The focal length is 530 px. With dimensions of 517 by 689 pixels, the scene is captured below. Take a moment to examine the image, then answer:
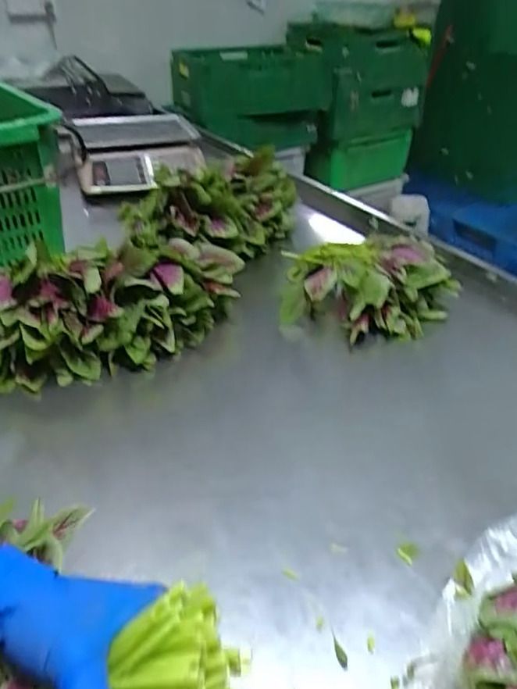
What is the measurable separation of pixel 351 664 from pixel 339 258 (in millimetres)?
653

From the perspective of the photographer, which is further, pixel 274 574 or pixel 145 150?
pixel 145 150

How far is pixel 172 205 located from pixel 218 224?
0.09m

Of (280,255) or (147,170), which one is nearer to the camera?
(280,255)

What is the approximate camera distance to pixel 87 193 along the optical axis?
1.29 m

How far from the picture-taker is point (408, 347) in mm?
880

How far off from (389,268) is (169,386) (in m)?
0.42

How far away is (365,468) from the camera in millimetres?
675

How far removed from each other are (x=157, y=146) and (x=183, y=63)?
1.372ft

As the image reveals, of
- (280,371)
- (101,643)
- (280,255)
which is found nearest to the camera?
(101,643)

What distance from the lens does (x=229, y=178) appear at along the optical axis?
1065 millimetres

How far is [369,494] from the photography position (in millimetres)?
646

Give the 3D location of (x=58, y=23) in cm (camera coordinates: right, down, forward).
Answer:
(-58.8, -94.3, 156.9)

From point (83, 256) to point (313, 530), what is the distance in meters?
0.52

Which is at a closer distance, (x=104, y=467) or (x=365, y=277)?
(x=104, y=467)

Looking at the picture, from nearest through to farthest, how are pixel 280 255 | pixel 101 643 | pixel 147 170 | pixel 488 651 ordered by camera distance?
1. pixel 101 643
2. pixel 488 651
3. pixel 280 255
4. pixel 147 170

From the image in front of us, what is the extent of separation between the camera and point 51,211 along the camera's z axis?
950 millimetres

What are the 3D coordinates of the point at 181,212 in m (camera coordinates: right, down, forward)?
(-0.138, -0.238, 0.960)

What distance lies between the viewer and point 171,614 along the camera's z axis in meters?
0.26

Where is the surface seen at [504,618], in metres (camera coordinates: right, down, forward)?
(0.189, 0.210, 0.411)

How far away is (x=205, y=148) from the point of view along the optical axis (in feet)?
4.97

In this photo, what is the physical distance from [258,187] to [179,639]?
39.05 inches

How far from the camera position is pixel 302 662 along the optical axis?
0.49m
